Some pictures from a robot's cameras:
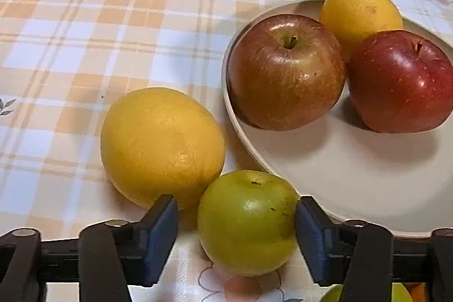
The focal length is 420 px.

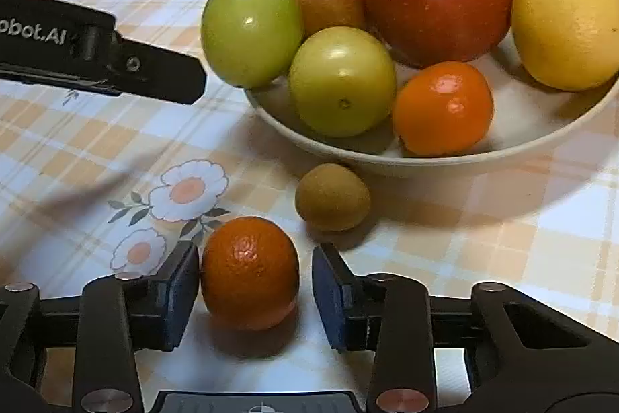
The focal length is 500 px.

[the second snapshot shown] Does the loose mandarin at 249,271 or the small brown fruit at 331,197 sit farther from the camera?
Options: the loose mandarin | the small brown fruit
the small brown fruit
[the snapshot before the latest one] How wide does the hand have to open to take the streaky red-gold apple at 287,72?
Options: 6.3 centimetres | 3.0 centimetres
6.3 centimetres
